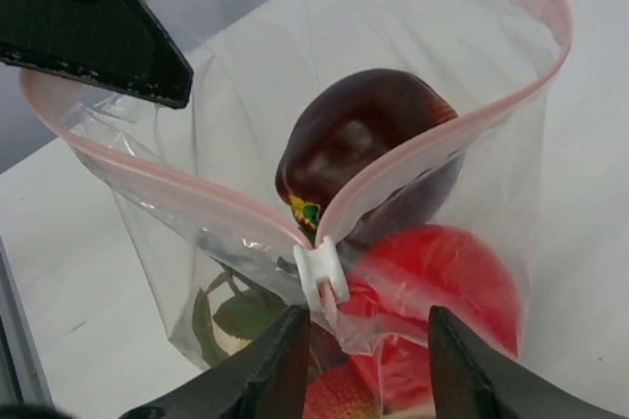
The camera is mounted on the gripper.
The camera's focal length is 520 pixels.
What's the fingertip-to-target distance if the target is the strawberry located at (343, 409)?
83 mm.
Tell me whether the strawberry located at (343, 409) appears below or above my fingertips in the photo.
Below.
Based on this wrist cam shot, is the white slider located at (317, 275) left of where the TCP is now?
Yes.
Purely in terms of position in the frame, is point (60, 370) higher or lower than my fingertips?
Lower.
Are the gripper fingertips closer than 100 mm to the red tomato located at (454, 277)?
Yes.
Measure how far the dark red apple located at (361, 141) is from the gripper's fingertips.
78 mm.
